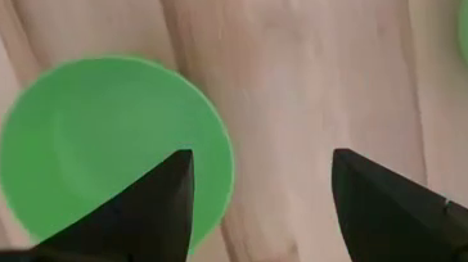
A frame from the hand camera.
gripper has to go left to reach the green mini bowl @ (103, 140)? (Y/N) Y
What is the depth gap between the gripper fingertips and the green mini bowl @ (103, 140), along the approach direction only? 0.130 metres
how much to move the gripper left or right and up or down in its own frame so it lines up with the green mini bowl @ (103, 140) left 0.086 metres / down 0.053 metres
